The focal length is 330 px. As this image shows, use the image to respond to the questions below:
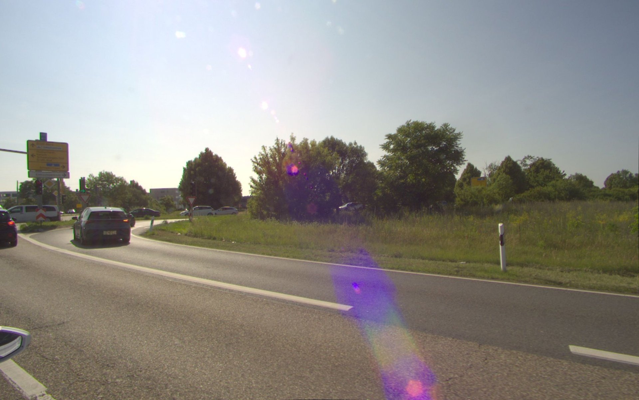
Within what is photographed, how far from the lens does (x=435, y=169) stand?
3659 cm

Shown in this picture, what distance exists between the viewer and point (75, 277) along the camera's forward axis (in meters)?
7.09

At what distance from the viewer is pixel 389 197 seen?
102ft

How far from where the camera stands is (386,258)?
1017 centimetres

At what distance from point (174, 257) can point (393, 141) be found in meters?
26.5

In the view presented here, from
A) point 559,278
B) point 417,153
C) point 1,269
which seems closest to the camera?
point 559,278

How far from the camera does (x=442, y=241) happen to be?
40.4 feet

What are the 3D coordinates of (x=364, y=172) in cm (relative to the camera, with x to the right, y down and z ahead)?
(449, -327, 3287)

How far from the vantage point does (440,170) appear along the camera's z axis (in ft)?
122

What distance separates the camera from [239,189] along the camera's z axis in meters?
55.0

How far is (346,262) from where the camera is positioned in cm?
924

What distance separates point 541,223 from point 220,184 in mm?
43591

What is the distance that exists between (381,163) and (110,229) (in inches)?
1185

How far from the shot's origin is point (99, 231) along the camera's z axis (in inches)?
529

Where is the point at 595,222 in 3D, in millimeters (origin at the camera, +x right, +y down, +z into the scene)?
(14478, 810, 17184)

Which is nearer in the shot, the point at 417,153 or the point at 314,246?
the point at 314,246

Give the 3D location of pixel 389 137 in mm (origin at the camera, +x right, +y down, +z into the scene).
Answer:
(7442, -6981, 34865)

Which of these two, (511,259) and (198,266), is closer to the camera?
(198,266)

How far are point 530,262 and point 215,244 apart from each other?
1087 cm

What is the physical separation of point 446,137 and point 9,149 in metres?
37.7

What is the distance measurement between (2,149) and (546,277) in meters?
33.6

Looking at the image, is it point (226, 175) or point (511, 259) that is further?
point (226, 175)

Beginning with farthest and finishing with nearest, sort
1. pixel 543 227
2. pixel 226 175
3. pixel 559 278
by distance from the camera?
1. pixel 226 175
2. pixel 543 227
3. pixel 559 278
